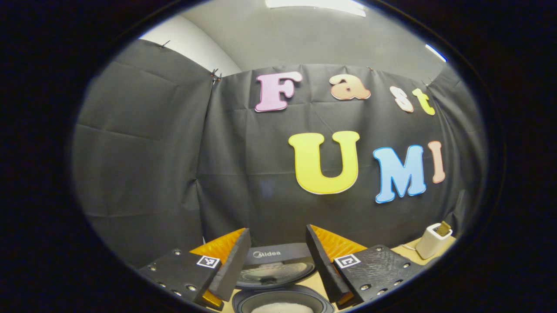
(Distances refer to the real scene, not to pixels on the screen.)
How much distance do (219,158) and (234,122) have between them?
27.6 centimetres

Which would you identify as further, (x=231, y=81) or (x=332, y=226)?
(x=231, y=81)

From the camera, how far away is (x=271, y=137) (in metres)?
0.746

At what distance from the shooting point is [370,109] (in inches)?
26.05

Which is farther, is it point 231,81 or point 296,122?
point 231,81

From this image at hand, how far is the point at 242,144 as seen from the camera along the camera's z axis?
2.523 ft

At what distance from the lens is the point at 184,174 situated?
2.148ft

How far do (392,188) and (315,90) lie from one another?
0.813 m

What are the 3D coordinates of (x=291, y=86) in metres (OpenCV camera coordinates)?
(0.084, -0.552, 0.820)

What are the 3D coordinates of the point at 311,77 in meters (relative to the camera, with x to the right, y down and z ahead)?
(0.233, -0.649, 0.811)

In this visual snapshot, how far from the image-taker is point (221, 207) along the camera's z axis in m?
0.683

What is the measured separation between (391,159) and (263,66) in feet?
9.649

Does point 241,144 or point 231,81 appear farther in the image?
point 231,81

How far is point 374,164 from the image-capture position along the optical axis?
0.593m

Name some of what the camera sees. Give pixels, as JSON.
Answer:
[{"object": "cooker", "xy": [283, 300]}]

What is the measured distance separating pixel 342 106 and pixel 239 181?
762 millimetres

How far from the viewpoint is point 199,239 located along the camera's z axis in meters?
0.595

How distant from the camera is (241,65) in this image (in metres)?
2.324
